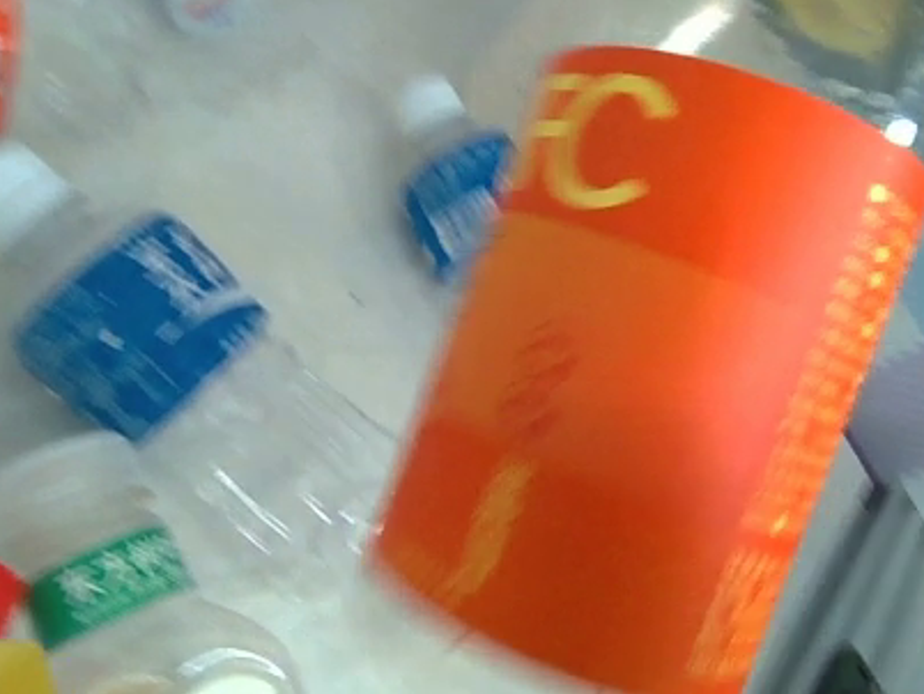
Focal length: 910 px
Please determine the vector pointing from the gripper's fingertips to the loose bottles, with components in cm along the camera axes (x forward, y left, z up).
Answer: 15.1, 9.6, 4.1
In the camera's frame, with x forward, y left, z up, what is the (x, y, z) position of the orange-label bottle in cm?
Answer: 10.6, -1.9, -0.3
